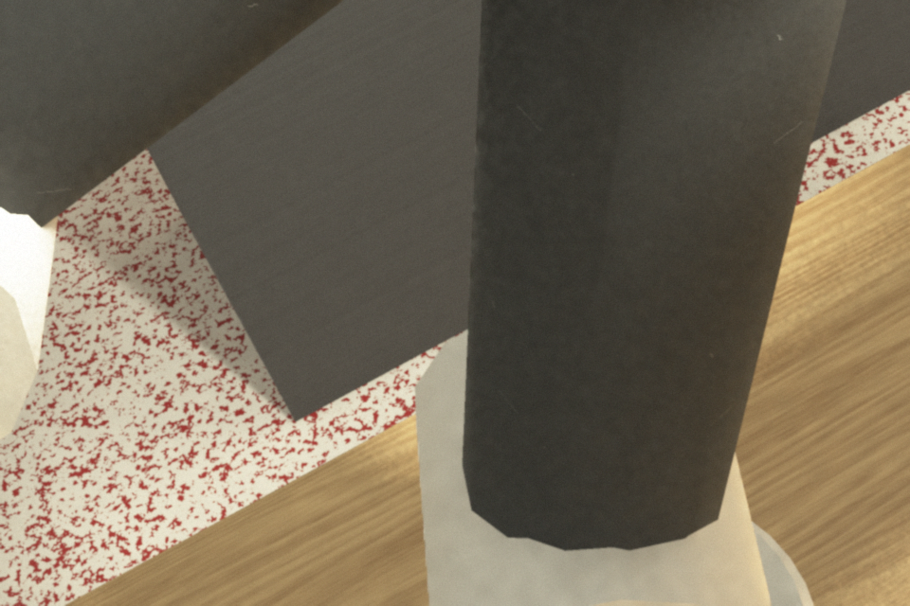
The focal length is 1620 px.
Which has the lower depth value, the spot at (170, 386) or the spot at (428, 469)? the spot at (428, 469)
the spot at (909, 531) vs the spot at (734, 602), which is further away the spot at (909, 531)
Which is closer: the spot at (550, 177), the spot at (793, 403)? the spot at (550, 177)
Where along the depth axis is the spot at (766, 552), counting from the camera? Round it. roughly 60 cm
